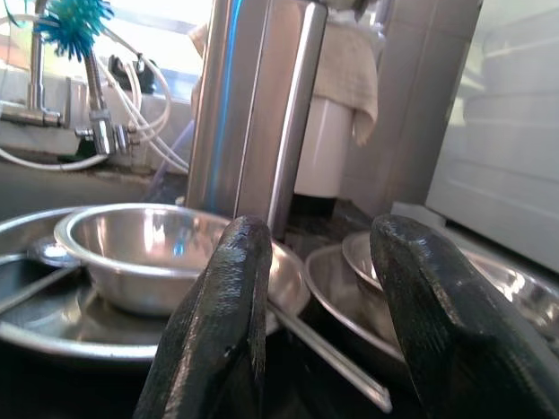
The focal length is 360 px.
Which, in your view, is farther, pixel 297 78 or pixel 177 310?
pixel 297 78

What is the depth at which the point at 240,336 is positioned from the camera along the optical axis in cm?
5.8

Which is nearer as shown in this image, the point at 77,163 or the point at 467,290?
the point at 467,290

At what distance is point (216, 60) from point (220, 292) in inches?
12.43

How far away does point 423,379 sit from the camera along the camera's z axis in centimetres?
6.8

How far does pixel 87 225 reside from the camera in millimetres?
228

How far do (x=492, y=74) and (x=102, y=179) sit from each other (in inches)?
23.03

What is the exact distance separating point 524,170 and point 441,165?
0.150 meters

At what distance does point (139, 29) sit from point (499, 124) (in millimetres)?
587

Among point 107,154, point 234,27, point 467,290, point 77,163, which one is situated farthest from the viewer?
point 77,163

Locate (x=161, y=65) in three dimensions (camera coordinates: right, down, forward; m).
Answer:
(-0.214, -0.263, 0.642)

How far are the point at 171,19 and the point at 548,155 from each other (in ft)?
1.953

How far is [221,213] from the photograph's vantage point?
14.12 inches

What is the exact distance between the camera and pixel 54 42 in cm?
40.7

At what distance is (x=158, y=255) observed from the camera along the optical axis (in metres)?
0.253

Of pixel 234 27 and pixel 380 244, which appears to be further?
pixel 234 27

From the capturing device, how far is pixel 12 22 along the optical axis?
20.11 inches

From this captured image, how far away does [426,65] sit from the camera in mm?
667

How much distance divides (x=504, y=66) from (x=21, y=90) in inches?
28.08

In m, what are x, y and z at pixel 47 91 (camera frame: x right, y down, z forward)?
(-0.367, -0.187, 0.558)

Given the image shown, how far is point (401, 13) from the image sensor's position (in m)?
0.636

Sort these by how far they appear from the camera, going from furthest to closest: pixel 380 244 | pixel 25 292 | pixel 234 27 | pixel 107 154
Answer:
pixel 107 154 → pixel 234 27 → pixel 25 292 → pixel 380 244

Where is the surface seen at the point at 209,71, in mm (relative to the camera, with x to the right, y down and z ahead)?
(-67, -133, 339)
